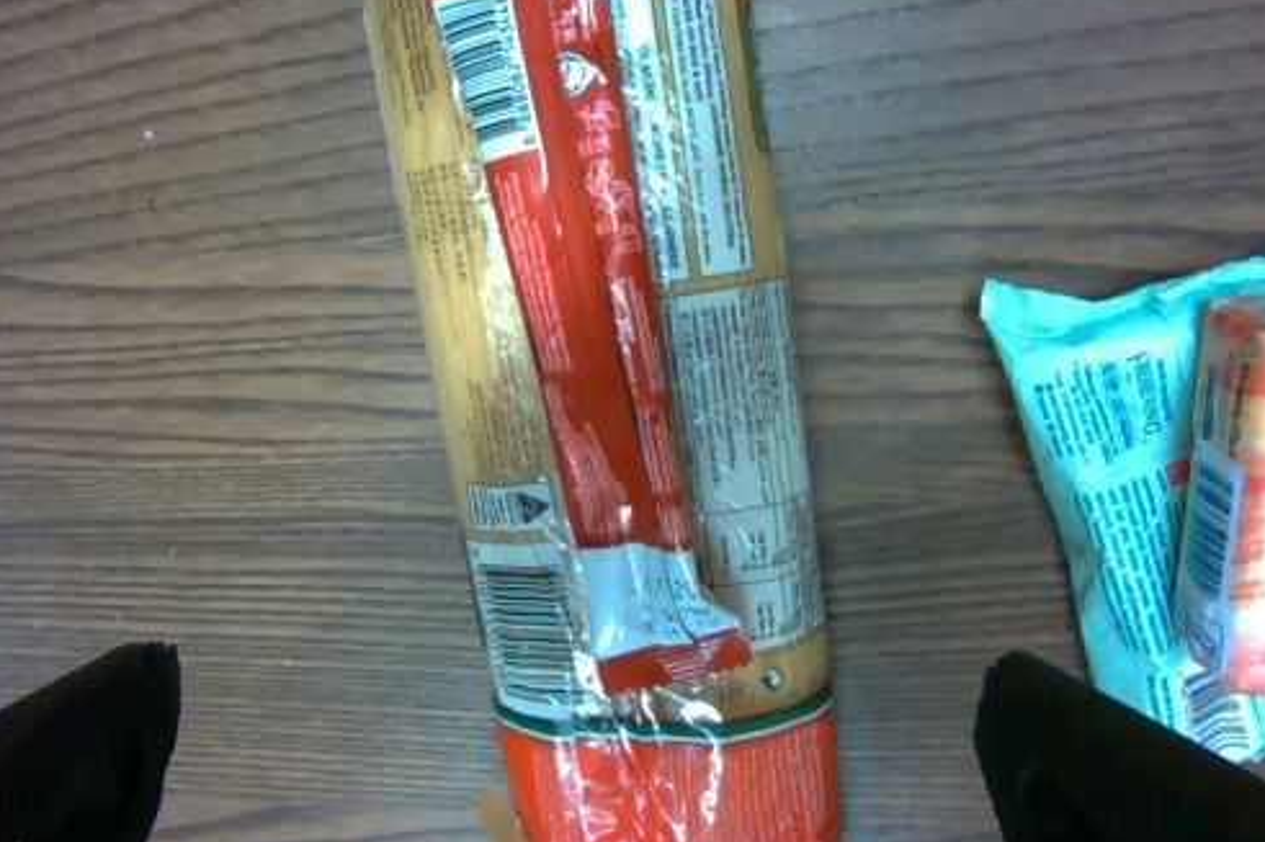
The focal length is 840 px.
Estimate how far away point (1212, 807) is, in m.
0.061
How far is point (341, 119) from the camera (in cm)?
20.9
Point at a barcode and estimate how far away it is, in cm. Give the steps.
Location: (477, 11)
Opposite edges: (459, 80), (524, 62)
Span in pixels = √((524 − 459)² + (80 − 62)²) = 67 px
Actual span ≈ 1.4 cm
Depth = focal length × actual span ÷ span in pixels = 840 × 1.4 ÷ 67 = 17.6 cm
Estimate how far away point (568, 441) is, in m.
0.176
